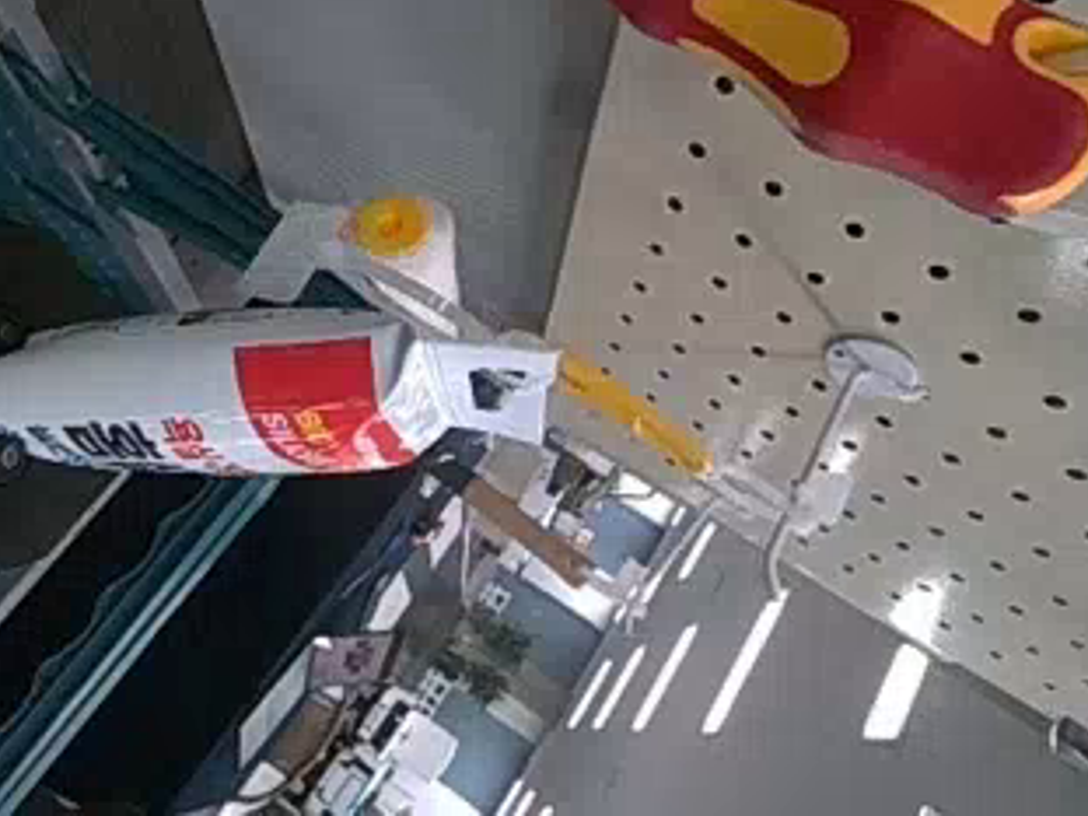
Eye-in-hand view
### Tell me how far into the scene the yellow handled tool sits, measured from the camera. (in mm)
290

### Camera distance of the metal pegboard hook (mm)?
292

